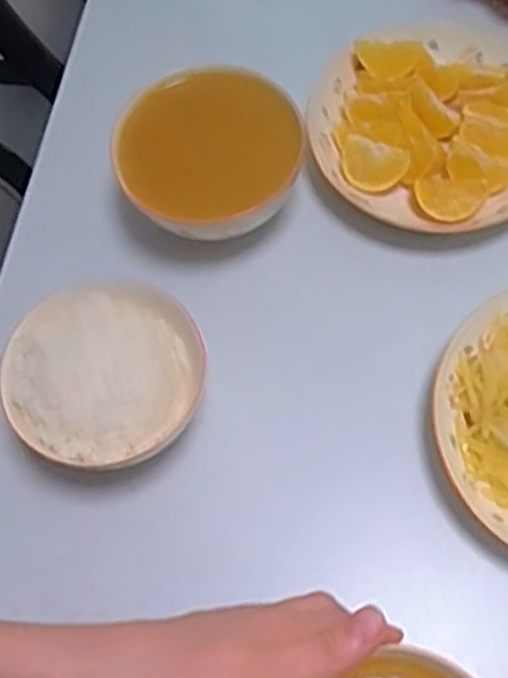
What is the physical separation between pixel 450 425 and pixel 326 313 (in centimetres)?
17.7

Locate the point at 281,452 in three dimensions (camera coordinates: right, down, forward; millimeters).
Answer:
(25, 99, 709)

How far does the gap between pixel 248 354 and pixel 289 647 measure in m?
0.383

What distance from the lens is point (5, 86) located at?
6.258ft

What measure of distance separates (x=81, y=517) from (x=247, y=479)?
141 millimetres

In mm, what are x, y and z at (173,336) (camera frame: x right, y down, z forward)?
(-56, -2, 575)

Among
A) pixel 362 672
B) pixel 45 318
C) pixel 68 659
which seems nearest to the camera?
pixel 68 659

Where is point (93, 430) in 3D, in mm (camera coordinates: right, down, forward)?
(-104, 59, 540)

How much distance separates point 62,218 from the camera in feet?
2.258

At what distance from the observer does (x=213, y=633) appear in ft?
1.151

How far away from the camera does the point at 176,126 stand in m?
0.624

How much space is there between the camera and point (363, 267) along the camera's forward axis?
68.0cm

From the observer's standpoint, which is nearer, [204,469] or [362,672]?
[362,672]

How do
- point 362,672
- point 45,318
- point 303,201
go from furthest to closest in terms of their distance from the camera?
point 303,201 → point 45,318 → point 362,672

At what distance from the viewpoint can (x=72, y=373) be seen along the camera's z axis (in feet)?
1.812

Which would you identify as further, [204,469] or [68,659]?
[204,469]

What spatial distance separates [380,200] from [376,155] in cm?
3.6

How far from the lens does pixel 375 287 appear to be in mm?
684

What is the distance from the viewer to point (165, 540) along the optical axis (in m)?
0.695

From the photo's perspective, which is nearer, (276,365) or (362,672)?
(362,672)

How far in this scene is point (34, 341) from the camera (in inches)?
21.78

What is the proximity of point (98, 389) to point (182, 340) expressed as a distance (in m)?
0.066

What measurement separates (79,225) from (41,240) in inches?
1.30
